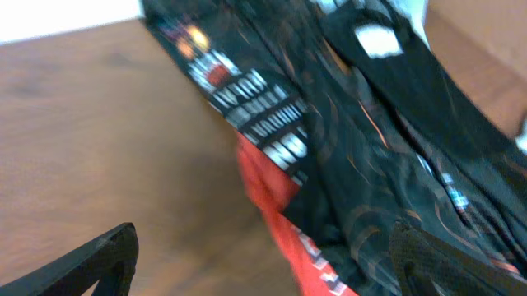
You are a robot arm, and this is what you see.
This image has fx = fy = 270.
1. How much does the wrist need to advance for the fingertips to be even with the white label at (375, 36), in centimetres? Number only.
27.4
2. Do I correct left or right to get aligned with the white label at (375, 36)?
right
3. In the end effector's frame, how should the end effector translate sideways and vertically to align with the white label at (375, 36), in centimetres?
13.6 to the right, then 5.9 up
